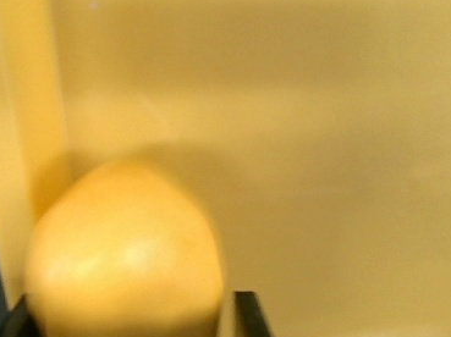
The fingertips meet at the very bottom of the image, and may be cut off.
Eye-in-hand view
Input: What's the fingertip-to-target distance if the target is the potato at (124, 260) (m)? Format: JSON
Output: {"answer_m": 0.047}
